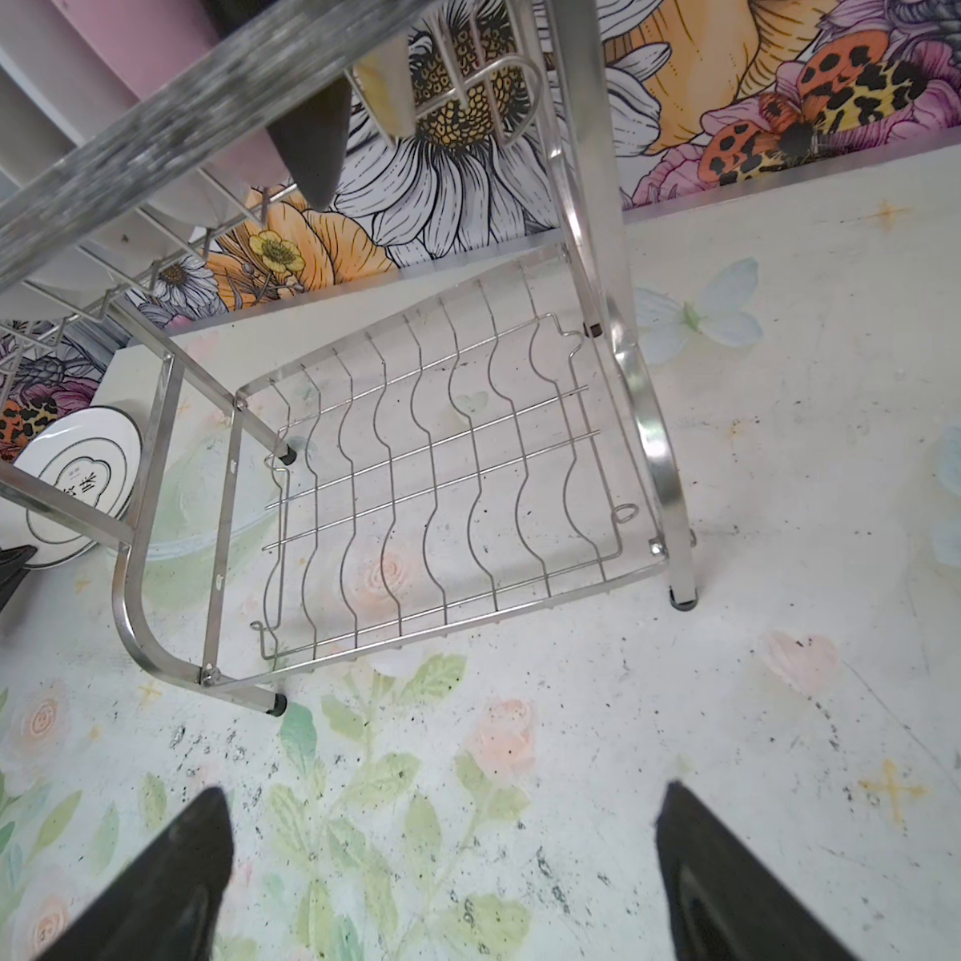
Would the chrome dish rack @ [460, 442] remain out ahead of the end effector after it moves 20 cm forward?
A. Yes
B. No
A
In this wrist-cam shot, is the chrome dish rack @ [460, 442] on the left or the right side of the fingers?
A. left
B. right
B
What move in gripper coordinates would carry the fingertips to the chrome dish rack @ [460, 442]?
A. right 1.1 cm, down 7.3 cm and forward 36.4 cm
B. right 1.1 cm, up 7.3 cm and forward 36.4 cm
A
